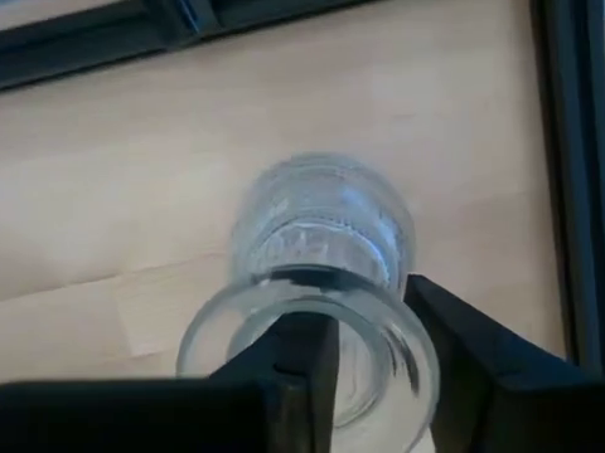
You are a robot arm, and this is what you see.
Input: Is the surface at (x=527, y=24) nearer the camera than the surface at (x=138, y=152), or is it the reverse?
Output: the surface at (x=527, y=24)
Input: Please tell me the depth of the surface at (x=443, y=111) as seen from the camera. [inches]
Output: roughly 7.1 inches
Input: Tell me the distance from the camera to the surface at (x=475, y=95). [inches]
Output: roughly 7.0 inches
Input: Say the depth of the surface at (x=448, y=417). [inches]
Output: roughly 3.0 inches
Input: depth of the surface at (x=105, y=359)
[inches]
Output: roughly 9.0 inches
Input: Tell me the distance from the camera to the surface at (x=107, y=67). [inches]
Output: roughly 7.5 inches
Input: What's the length of the vector from the surface at (x=448, y=417) to the surface at (x=105, y=359) (inches)?
Output: roughly 8.1 inches
